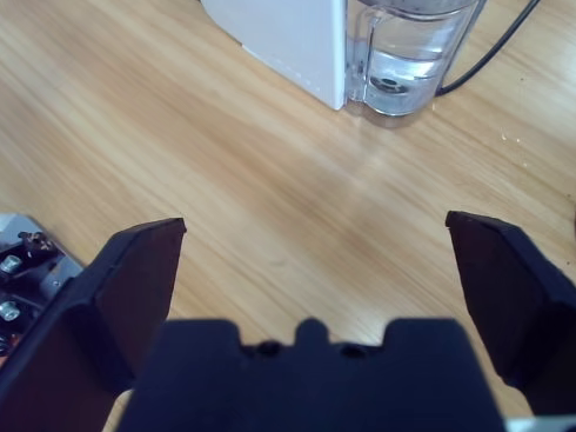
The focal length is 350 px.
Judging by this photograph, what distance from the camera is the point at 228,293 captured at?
1.056ft

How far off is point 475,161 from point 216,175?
0.805ft

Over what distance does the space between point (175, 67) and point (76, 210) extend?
0.18 metres

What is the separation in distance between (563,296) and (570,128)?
0.33 metres

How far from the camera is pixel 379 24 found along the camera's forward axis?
21.9 centimetres

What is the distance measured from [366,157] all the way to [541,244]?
0.17 m

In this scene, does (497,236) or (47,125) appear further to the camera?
(47,125)

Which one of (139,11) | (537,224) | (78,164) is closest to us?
(537,224)

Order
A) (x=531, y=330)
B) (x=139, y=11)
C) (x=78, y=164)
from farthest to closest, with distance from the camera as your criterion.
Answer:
(x=139, y=11) > (x=78, y=164) > (x=531, y=330)

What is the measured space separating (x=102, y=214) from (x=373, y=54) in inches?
11.35

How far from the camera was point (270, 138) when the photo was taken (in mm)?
350

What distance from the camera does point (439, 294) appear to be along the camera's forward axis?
29.5cm

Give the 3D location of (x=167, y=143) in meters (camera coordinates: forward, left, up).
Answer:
(0.365, 0.121, 0.073)

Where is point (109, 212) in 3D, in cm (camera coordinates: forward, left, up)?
(35.7, 17.5, 0.3)

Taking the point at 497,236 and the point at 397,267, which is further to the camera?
the point at 397,267

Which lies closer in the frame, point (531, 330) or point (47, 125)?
point (531, 330)

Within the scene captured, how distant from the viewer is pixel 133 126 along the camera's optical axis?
37.5cm

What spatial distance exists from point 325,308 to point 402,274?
7.6 centimetres

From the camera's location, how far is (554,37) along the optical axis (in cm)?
33.1

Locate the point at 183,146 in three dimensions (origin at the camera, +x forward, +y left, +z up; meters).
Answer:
(0.361, 0.103, 0.069)

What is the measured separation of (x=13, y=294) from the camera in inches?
12.16

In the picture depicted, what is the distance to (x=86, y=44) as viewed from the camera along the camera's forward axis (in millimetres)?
406

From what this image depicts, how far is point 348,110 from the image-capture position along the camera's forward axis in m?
0.34
